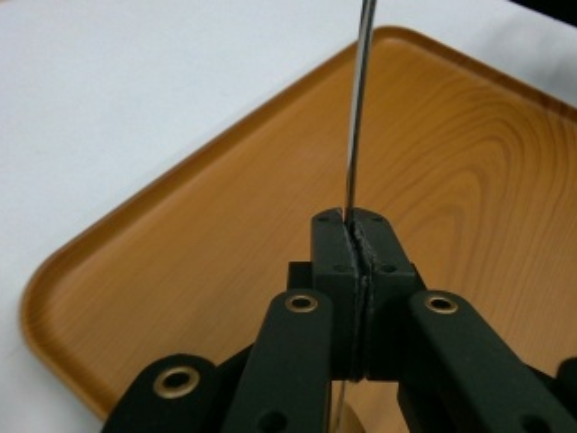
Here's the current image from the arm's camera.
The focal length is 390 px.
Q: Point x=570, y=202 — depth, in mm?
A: 263 mm.
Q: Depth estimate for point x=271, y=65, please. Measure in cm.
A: 32.8 cm.
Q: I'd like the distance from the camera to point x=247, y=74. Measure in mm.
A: 316 mm.
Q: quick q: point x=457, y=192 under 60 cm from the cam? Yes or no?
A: Yes.
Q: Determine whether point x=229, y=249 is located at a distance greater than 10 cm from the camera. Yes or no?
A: Yes.
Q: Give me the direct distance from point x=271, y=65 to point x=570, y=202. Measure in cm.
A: 25.1 cm.
